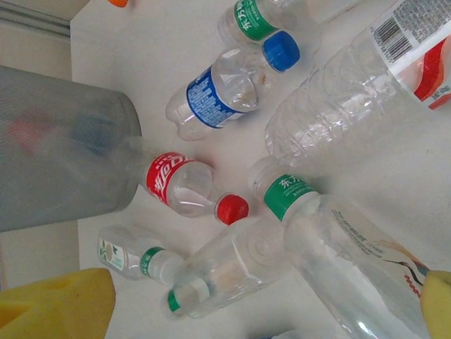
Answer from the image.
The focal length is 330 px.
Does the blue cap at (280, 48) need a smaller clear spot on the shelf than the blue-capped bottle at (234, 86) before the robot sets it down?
yes
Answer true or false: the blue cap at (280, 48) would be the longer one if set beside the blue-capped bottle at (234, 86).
false
